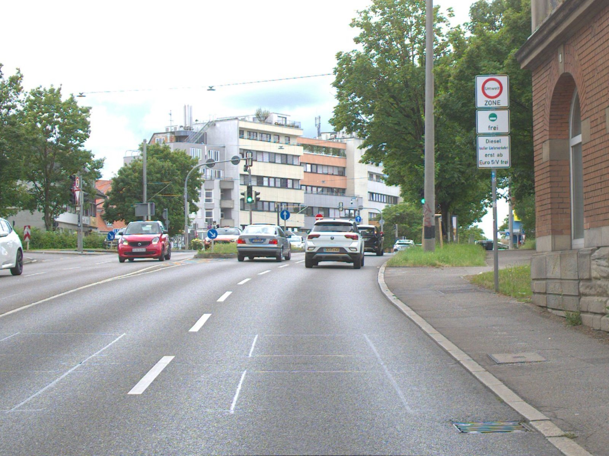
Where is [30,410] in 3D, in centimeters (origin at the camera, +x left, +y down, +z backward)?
(213, 141, -1017)

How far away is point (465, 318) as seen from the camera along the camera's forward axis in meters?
18.7

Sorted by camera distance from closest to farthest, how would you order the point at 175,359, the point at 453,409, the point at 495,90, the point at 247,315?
the point at 453,409 → the point at 175,359 → the point at 247,315 → the point at 495,90

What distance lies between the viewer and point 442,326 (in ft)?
57.4

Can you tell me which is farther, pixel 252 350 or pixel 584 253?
pixel 584 253

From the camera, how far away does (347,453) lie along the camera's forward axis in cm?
842

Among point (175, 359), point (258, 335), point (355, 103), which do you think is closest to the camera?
point (175, 359)

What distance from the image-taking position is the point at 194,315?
19.6 m

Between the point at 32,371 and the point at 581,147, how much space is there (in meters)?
9.35

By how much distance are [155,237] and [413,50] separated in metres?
14.3

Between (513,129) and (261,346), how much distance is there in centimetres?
980

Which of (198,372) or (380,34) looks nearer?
(198,372)

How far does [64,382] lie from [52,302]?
10.5 metres

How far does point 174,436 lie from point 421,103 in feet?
153

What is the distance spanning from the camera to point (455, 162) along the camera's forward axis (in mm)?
54349

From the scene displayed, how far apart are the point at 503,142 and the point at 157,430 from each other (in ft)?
49.8

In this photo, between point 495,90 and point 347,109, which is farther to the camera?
point 347,109

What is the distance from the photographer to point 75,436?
353 inches

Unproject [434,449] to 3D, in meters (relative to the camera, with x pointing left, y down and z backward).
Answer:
(-0.85, 1.44, -8.52)

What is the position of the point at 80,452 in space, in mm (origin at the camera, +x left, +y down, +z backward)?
(1441, 1430, -8392)

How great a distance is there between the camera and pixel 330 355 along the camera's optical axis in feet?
46.9

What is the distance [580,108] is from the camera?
18.7 m

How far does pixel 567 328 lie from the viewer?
54.8 feet
